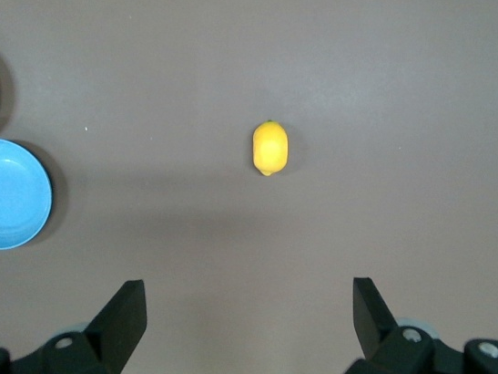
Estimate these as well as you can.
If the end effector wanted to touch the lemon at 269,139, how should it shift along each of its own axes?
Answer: right by 0.9 cm; up by 4.1 cm; forward by 40.4 cm
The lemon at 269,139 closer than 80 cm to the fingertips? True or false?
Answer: true
